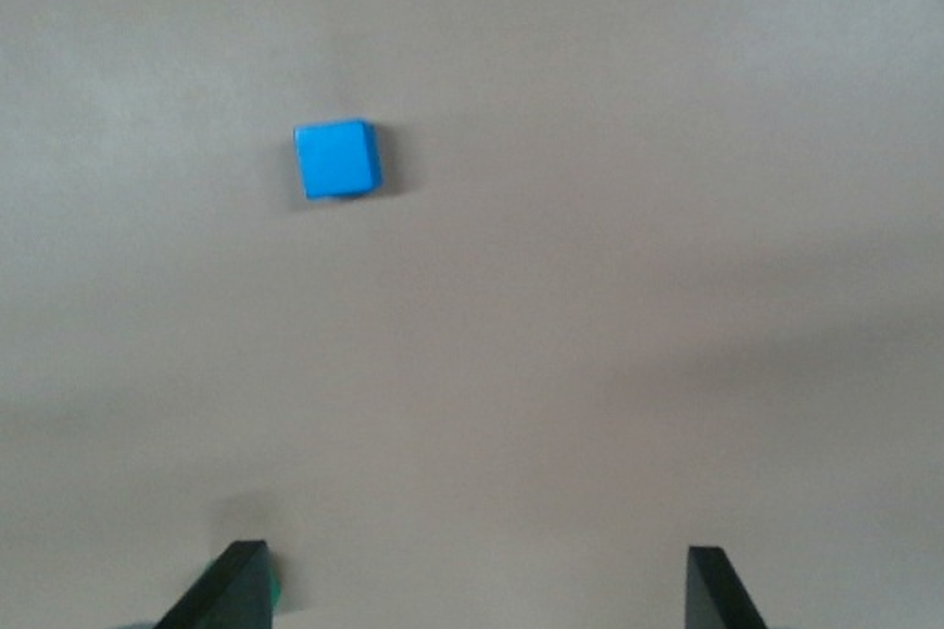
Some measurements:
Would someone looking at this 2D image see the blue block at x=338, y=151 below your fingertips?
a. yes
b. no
b
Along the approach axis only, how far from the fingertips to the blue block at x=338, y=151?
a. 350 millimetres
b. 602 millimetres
a
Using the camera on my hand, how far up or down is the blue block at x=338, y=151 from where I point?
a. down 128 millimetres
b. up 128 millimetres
b
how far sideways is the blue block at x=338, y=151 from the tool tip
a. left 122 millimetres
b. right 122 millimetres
a
